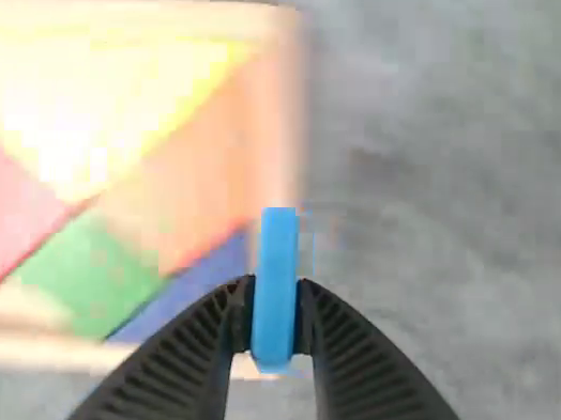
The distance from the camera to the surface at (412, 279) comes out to 172 millimetres.
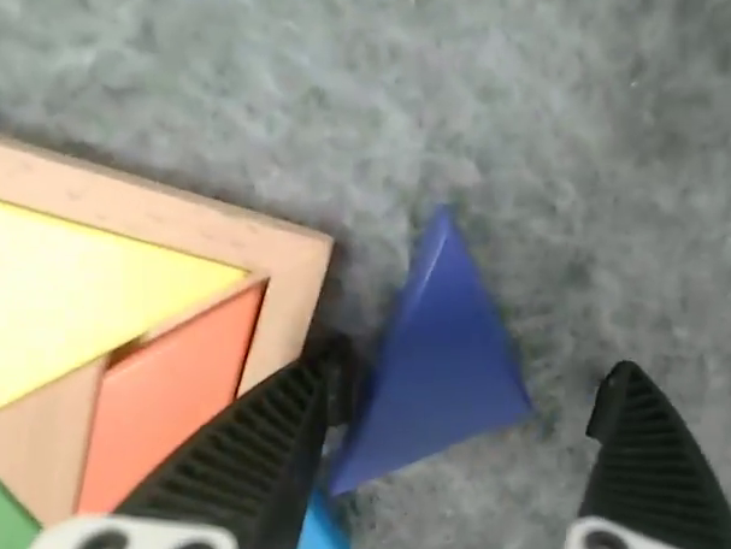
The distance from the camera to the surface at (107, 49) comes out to 103 millimetres.
